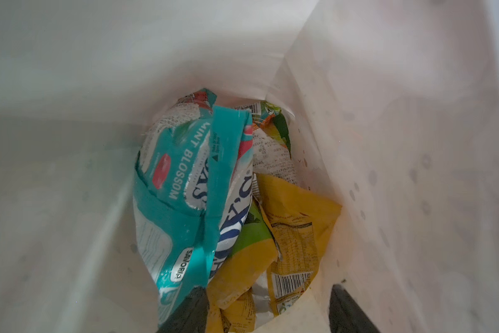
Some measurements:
Prompt: Measuring each object's horizontal distance from the right edge of the image, which is closer, the mustard-yellow snack near column 297, row 228 or the teal snack near column 183, row 195?
Response: the mustard-yellow snack

Prompt: To line the teal snack near column 183, row 195 up horizontally with the mustard-yellow snack near column 297, row 228 in the image, which way should it not slide, left or right?
Response: left

